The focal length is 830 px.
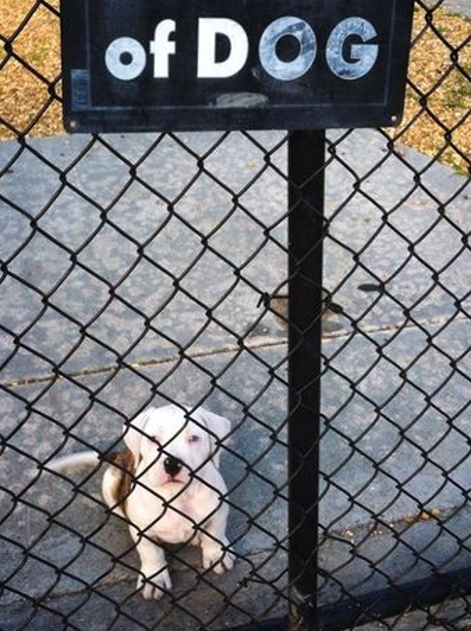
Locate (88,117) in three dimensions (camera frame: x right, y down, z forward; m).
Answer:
(-0.25, -0.34, 1.42)

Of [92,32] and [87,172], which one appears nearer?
[92,32]

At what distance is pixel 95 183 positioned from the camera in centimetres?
475

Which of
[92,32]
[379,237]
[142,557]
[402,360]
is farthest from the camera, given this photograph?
[379,237]

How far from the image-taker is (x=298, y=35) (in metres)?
1.47

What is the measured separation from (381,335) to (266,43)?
2.17m

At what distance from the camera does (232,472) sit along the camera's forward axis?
2.86 metres

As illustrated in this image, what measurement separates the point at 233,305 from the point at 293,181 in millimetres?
2003

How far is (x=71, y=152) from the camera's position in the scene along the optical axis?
5087 millimetres

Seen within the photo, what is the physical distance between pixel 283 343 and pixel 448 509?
39.4 inches

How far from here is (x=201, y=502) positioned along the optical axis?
2.40m

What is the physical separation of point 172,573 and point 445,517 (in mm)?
882

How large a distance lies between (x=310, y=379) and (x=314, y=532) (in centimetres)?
44

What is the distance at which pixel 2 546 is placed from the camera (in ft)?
8.45

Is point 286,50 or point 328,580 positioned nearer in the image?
point 286,50

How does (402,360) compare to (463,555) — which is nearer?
(463,555)

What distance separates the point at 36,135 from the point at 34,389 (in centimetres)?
271

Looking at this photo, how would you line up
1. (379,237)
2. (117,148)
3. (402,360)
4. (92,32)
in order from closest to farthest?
(92,32)
(402,360)
(379,237)
(117,148)

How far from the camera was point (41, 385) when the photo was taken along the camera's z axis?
3.22 m

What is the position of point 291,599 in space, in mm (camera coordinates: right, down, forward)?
(145, 732, 2175)

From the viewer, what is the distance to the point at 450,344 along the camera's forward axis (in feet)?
11.2

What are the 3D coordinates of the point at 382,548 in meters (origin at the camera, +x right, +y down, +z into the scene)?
(0.45, 0.71, 2.59)

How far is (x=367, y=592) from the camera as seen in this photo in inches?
95.6
